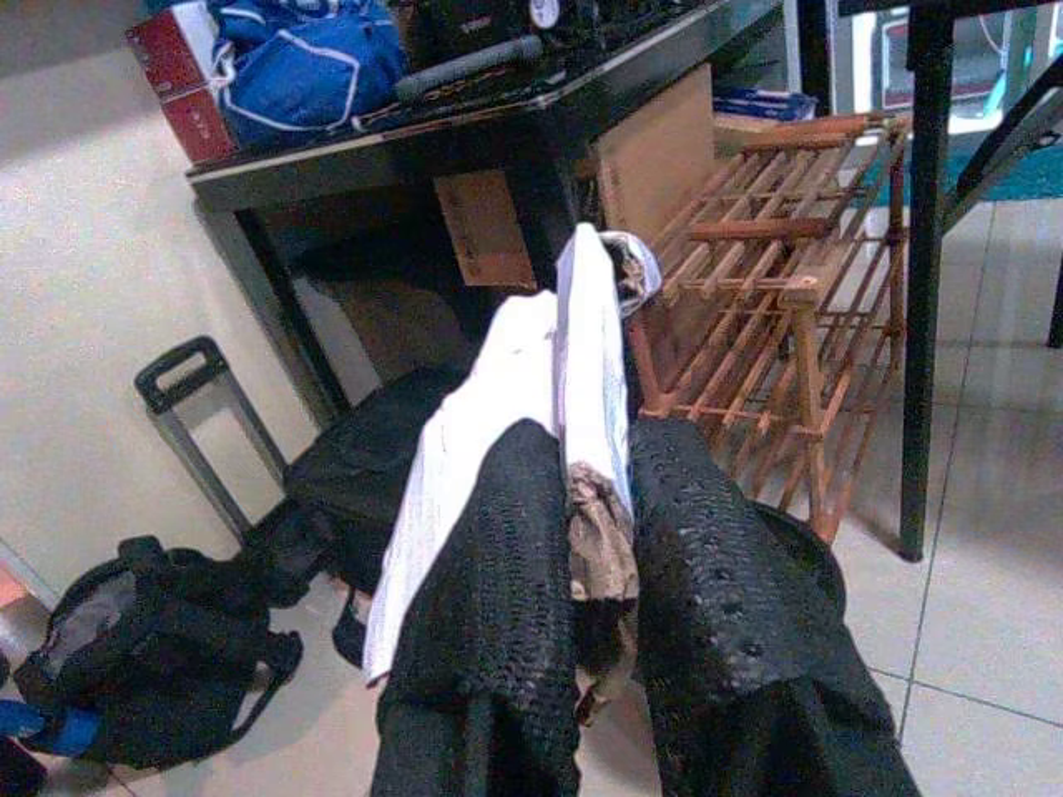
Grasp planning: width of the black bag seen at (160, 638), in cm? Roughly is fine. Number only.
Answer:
35
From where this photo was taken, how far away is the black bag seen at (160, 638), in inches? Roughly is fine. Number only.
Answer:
35
